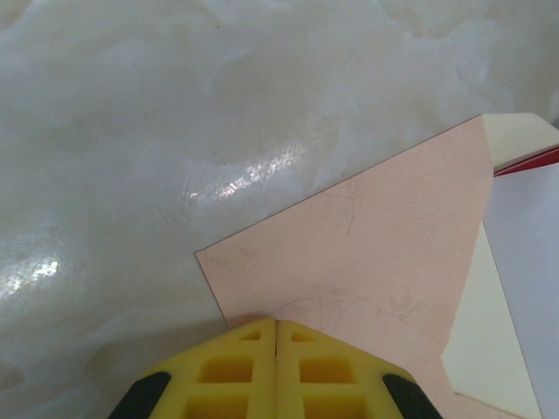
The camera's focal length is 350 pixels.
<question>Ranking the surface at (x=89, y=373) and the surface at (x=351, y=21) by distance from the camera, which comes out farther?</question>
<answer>The surface at (x=351, y=21).</answer>
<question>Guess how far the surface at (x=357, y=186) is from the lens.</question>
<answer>Around 104 mm.</answer>
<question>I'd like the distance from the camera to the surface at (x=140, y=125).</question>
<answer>Around 80 mm.</answer>
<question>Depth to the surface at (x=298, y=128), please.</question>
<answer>Around 95 mm.</answer>
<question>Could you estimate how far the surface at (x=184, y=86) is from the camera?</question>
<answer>Around 83 mm.</answer>
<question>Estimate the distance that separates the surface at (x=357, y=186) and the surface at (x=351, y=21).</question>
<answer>Around 49 mm.</answer>
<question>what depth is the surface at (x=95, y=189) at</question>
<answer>Around 77 mm.</answer>
